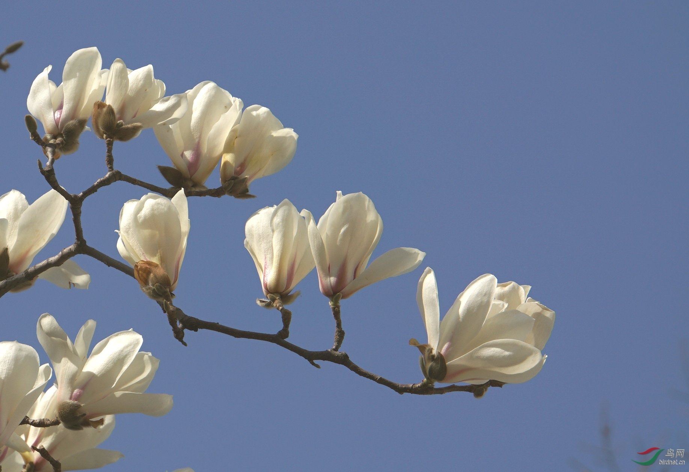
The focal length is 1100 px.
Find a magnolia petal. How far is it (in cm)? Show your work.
Location: (495, 362)
Endpoints: (447, 371), (540, 353)
Size in pixels = √((540 − 447)² + (371 − 353)²) = 95 px
Real size ≈ 5.6 cm
Depth = focal length × real size ÷ size in pixels = 1100 × 5.6 ÷ 95 = 64.8 cm
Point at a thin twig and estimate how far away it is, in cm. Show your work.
Location: (337, 325)
Endpoints: (335, 299), (339, 349)
Size in pixels = √((339 − 335)² + (349 − 299)²) = 50 px
Real size ≈ 3.2 cm
Depth = focal length × real size ÷ size in pixels = 1100 × 3.2 ÷ 50 = 70.4 cm
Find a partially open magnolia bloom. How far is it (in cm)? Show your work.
Location: (482, 332)
Endpoints: (412, 339), (548, 335)
Size in pixels = √((548 − 412)² + (339 − 335)²) = 136 px
Real size ≈ 8.2 cm
Depth = focal length × real size ÷ size in pixels = 1100 × 8.2 ÷ 136 = 66.3 cm
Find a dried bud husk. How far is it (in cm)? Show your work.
Location: (430, 362)
Endpoints: (413, 338), (442, 380)
Size in pixels = √((442 − 413)² + (380 − 338)²) = 51 px
Real size ≈ 3.1 cm
Depth = focal length × real size ÷ size in pixels = 1100 × 3.1 ÷ 51 = 66.9 cm
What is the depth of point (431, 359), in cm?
66.7
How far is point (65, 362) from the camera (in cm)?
64.8
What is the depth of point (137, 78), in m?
0.75
